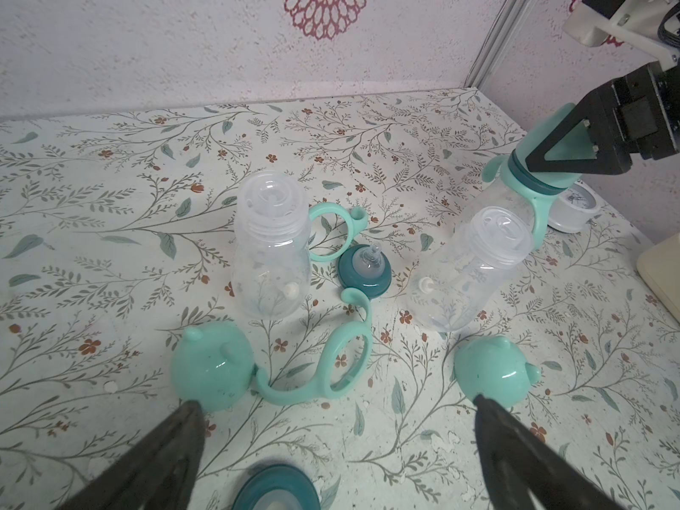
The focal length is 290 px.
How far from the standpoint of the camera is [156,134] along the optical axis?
40.6 centimetres

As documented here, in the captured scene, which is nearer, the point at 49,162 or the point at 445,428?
the point at 445,428

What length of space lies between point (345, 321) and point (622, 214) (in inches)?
25.79

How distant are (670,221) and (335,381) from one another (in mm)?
692

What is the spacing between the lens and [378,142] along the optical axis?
501 millimetres

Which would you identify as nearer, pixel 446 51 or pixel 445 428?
pixel 445 428

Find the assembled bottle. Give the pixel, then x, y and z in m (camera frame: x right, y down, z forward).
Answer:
(515,194), at (0.207, -0.067, 0.329)

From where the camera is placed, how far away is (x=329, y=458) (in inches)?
9.65

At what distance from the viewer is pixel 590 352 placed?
35.4cm

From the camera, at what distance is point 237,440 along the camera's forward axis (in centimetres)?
24.1

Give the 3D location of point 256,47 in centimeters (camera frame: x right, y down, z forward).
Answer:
(-13.9, -32.5, 47.6)

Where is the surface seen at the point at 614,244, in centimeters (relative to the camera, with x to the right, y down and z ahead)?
(46.9, -1.7, 47.4)

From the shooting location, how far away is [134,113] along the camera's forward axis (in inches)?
16.59

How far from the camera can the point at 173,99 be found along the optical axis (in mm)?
470

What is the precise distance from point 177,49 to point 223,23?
0.257ft

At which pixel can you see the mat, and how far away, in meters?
(92, 199), 0.334 meters

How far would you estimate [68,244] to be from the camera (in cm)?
30.1

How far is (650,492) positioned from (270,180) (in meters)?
0.457
